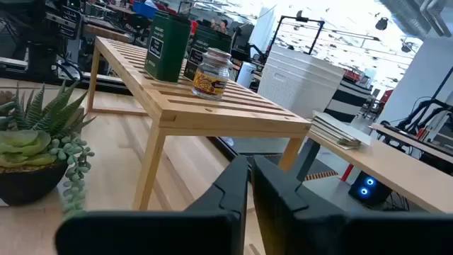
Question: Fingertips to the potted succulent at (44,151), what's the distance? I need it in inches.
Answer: 10.1 in

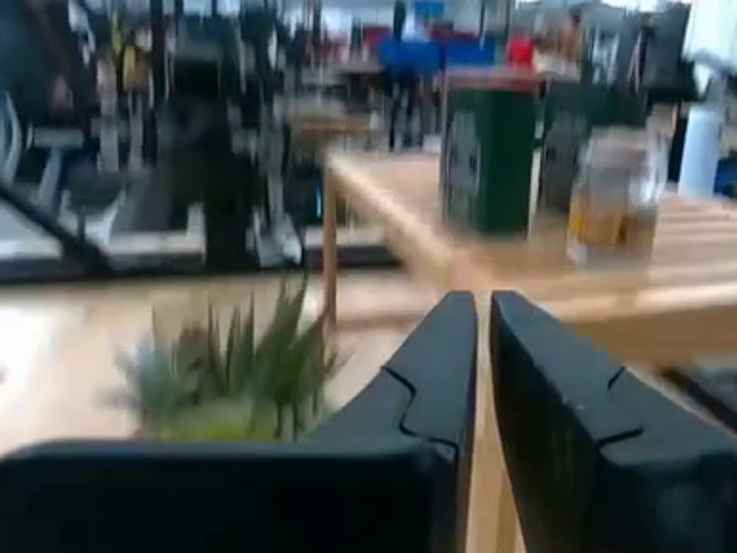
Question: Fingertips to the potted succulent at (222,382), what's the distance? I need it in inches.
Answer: 10.5 in

